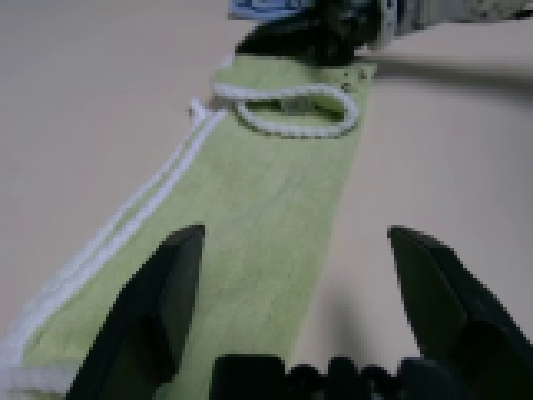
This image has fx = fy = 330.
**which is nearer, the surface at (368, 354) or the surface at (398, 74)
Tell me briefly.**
Looks like the surface at (368, 354).

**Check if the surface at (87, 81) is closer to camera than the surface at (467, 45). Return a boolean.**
True

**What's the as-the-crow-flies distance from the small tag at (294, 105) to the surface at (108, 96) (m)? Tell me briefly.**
approx 0.174 metres

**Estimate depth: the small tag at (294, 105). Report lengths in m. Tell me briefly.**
Roughly 0.262 metres.

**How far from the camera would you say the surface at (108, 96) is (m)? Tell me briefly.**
0.297 metres from the camera.

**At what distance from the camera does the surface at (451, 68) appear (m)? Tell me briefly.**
0.336 metres, roughly.

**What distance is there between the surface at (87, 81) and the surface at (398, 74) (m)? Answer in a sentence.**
They're about 0.313 metres apart.

